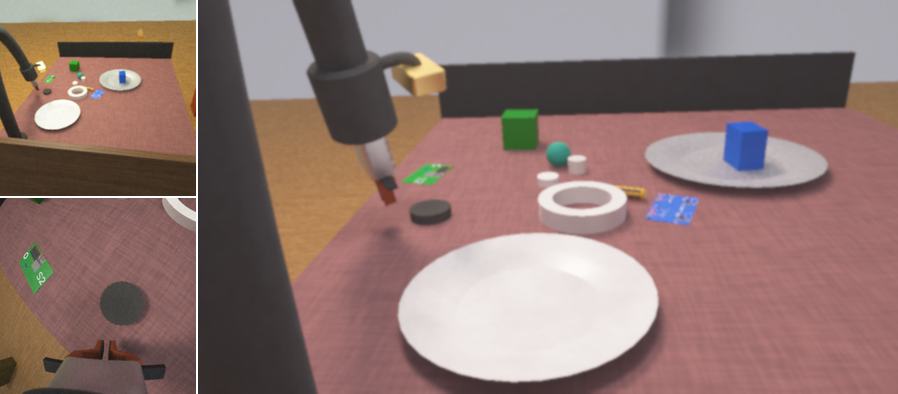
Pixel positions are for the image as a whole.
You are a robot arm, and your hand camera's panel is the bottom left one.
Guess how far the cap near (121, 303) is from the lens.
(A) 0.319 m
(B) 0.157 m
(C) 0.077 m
(B) 0.157 m
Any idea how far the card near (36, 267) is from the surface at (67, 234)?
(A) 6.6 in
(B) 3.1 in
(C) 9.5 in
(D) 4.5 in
(B) 3.1 in
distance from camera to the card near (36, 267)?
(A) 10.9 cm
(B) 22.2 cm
(B) 22.2 cm
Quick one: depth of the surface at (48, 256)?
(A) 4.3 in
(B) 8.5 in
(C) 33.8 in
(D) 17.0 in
(B) 8.5 in
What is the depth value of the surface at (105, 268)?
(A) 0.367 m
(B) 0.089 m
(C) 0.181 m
(C) 0.181 m
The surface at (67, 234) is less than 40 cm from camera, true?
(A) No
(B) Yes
(B) Yes
